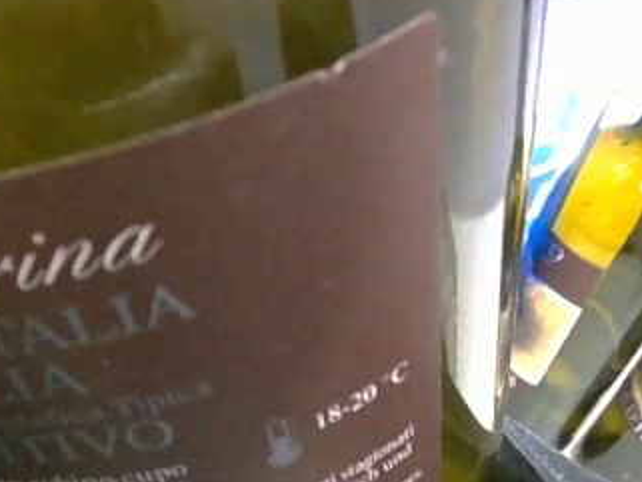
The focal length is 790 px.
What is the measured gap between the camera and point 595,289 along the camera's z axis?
13.17 inches

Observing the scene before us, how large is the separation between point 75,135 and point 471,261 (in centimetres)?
3.8

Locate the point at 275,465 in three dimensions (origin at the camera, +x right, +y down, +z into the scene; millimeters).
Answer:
(-4, 20, 68)

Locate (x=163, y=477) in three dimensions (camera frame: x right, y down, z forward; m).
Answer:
(-0.014, 0.020, 0.065)

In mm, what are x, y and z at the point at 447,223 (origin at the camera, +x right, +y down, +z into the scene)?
(11, -1, 67)

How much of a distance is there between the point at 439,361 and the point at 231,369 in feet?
0.078

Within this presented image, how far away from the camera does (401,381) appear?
72mm

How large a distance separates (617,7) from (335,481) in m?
0.230

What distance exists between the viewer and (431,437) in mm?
81

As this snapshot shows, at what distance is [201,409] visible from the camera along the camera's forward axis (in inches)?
2.44

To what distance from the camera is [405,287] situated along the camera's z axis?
66 mm

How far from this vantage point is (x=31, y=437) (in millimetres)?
61

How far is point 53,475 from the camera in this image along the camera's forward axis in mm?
64

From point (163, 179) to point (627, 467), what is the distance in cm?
40.7

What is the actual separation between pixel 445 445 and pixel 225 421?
31mm

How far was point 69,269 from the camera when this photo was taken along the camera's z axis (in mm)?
53

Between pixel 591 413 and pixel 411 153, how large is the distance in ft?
1.298

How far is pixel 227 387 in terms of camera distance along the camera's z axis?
62 mm
